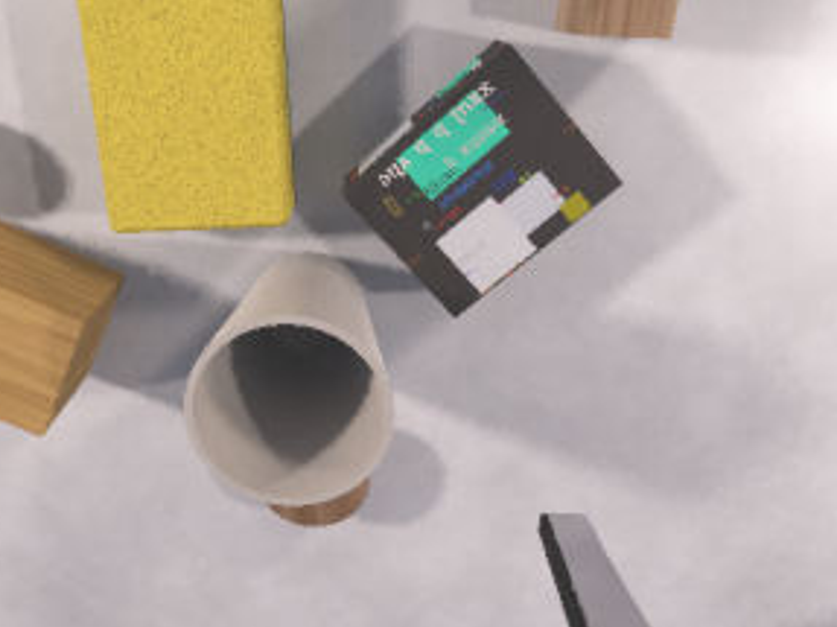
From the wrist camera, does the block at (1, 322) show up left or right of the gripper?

Left.

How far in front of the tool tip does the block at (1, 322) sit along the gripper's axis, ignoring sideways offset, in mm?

179 millimetres.

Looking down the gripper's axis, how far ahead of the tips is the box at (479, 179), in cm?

20.2 centimetres.

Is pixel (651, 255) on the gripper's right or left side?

Right.

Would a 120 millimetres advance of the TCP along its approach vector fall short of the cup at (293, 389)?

Yep.

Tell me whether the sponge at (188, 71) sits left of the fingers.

Yep.

